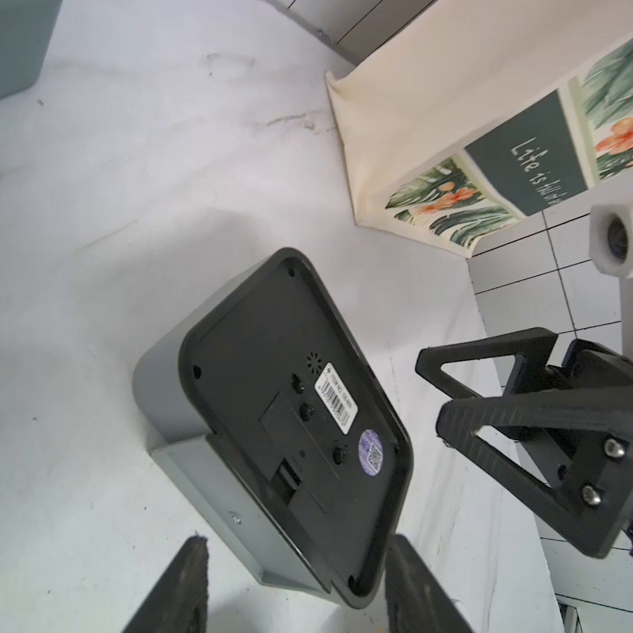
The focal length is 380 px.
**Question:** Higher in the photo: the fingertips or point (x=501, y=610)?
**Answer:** the fingertips

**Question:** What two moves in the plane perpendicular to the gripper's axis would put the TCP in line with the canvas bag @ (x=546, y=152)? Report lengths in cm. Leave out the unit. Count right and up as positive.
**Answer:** [20.4, 7.6]

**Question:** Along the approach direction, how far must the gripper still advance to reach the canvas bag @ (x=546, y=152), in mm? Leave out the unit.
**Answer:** 264

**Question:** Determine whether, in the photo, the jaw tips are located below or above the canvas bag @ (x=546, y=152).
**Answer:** below

